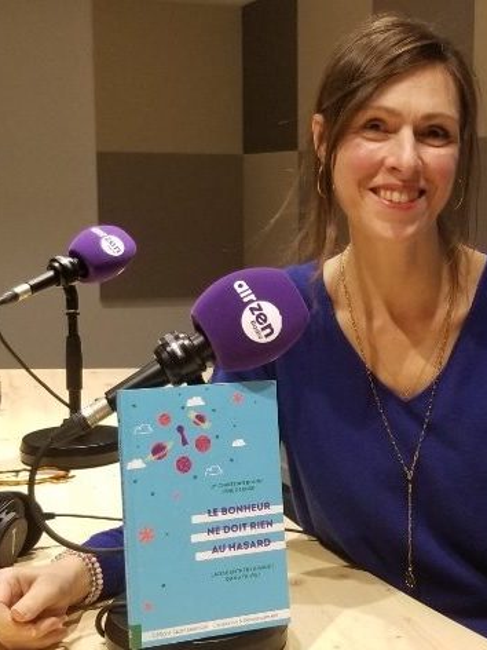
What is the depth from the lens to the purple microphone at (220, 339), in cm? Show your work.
Opposite edges: (69, 417), (300, 336)
Physical size across the view ≈ 23.3 cm
Size in pixels = √((300 − 69)² + (417 − 336)²) = 245 px
Focal length ≈ 960 px
Depth = focal length × physical size ÷ size in pixels = 960 × 23.3 ÷ 245 = 91.3 cm
